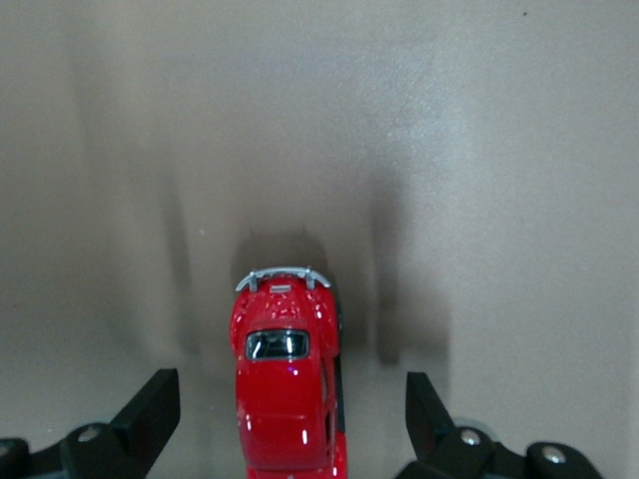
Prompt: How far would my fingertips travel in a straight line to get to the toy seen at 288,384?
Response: 2.9 centimetres.

